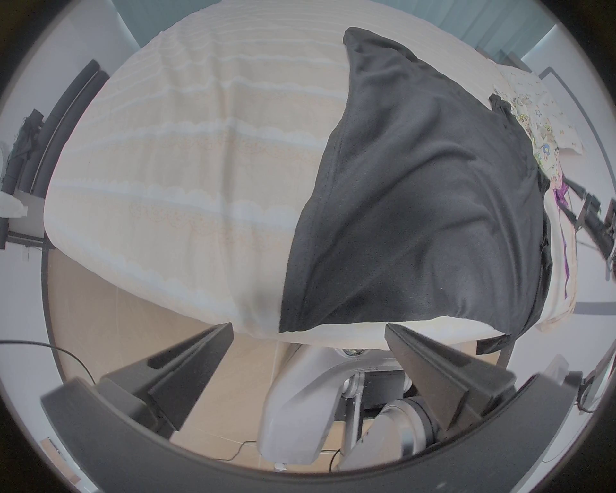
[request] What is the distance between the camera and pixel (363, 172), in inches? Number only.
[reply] 4.8
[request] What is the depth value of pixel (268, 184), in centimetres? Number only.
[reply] 12.4
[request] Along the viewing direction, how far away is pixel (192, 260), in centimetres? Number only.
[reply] 11.7
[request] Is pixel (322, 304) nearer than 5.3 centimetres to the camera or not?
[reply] No.
